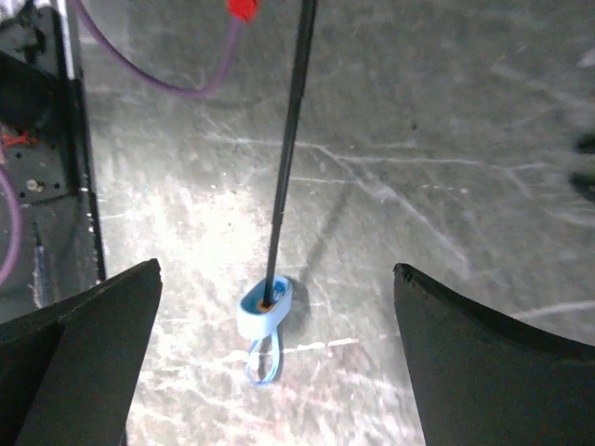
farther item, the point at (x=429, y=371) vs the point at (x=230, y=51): the point at (x=230, y=51)
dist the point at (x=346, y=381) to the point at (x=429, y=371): 0.230 metres
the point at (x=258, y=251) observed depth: 0.347 metres
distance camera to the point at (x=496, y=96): 0.321 metres
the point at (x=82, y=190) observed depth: 0.383 metres
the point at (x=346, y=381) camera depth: 0.323 metres
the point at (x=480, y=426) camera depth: 0.082 metres
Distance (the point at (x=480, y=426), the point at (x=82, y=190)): 0.395 metres
